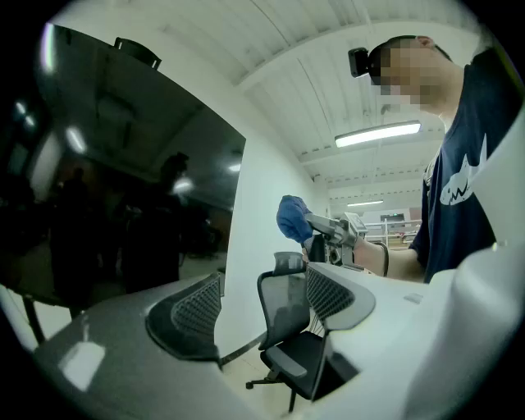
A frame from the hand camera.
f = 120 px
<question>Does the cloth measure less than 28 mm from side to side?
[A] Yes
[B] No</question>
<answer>B</answer>
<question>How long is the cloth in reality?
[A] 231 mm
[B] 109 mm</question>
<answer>B</answer>
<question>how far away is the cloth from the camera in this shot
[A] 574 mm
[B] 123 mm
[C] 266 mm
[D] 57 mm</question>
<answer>C</answer>
